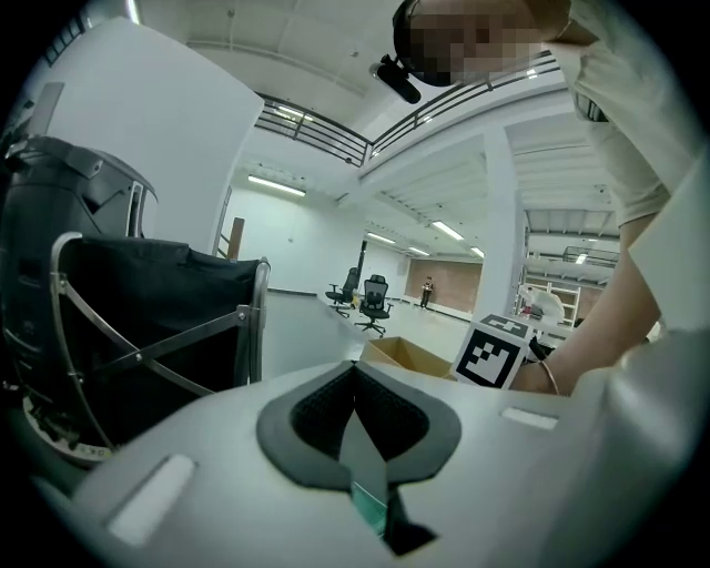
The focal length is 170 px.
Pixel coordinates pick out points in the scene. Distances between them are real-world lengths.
The segment joining pixel (301, 229) and pixel (375, 181) has a length of 2.11 metres.
From the look of it, the box located at (405, 356) is 1.41 metres from the camera.
The range from the camera to pixel (214, 206) is 0.84 metres.
